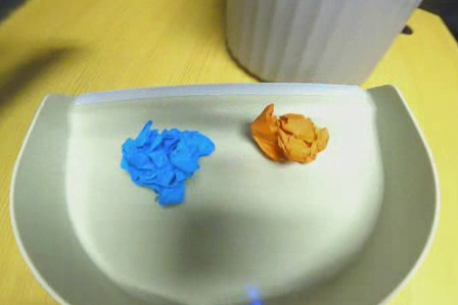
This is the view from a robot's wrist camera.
Q: Picture a shutter sliding up over the image from the bottom. Which gets covered first: the orange scrap seen at (x=290, y=135) or the grey dustpan?
A. the orange scrap
B. the grey dustpan
A: B
Q: To line the crumpled blue scrap seen at (x=165, y=159) up vertically with the orange scrap seen at (x=290, y=135) in the picture, must the crumpled blue scrap seen at (x=165, y=159) slide to the left?
A. yes
B. no
A: B
Q: Horizontally in the camera view, the space between the orange scrap seen at (x=290, y=135) and the crumpled blue scrap seen at (x=165, y=159) lies on which side of the orange scrap seen at (x=290, y=135), right or left?
A. right
B. left
A: B
